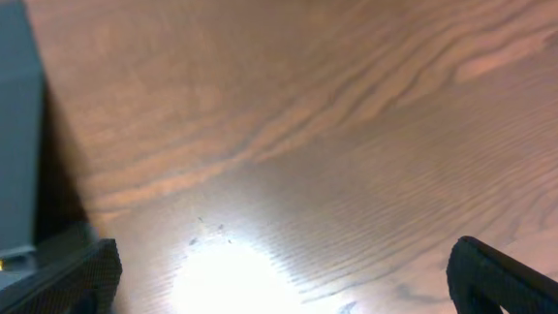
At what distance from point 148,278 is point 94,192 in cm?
10.9

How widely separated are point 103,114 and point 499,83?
1.340 ft

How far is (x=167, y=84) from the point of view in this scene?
12.41 inches

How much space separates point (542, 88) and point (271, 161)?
28.6 centimetres

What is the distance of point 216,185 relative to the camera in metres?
0.327

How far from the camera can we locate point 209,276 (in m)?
0.336

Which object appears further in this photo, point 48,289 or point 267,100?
point 267,100

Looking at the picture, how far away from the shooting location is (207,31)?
1.023 ft

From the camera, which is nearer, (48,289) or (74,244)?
(48,289)

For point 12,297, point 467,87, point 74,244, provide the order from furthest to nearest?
point 467,87, point 74,244, point 12,297

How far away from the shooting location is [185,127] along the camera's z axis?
320mm

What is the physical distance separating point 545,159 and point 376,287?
22.1cm

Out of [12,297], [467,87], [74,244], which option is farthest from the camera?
[467,87]

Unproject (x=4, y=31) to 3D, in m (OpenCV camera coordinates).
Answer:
(-0.279, -0.128, 0.304)

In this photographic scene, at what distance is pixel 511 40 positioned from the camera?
0.323 meters

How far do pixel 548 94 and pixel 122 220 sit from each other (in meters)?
0.461

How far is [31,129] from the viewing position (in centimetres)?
28.7

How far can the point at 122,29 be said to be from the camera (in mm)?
309

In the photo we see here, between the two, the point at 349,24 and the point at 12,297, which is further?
the point at 349,24

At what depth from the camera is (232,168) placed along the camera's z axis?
32.6 centimetres

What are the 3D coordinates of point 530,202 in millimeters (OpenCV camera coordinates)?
(264, 47, 339)

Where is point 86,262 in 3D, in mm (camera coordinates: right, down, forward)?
(-48, 26, 77)
